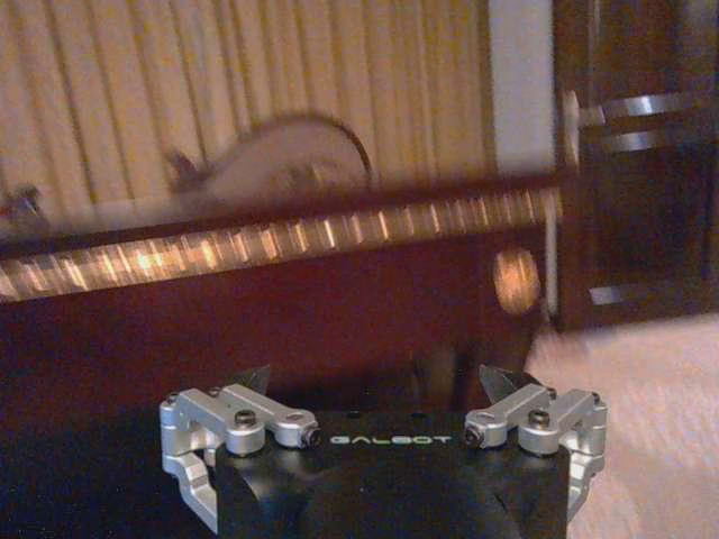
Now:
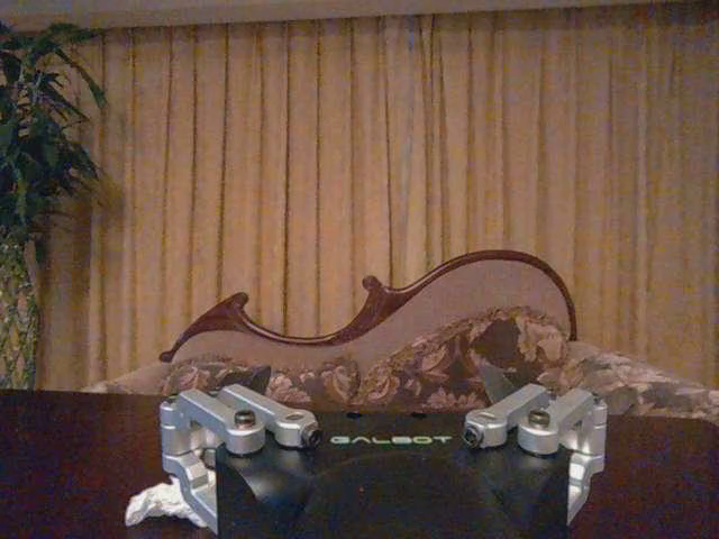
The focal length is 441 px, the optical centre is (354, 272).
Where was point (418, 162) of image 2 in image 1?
[210, 31]
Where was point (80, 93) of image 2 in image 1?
out of view
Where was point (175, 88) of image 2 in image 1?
out of view
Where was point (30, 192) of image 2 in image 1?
out of view
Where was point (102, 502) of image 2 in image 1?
out of view
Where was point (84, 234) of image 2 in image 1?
out of view
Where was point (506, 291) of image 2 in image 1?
[306, 149]
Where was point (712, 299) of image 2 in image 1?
[481, 147]
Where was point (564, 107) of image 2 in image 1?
out of view
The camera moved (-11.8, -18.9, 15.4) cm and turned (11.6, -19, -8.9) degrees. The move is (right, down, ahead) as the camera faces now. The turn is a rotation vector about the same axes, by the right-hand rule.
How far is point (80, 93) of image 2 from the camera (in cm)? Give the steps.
Same point in image 1: out of view, so can't triangulate
Depth: about 243.1 cm
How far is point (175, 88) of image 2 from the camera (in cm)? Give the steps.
Same point in image 1: out of view, so can't triangulate
Depth: about 243.5 cm
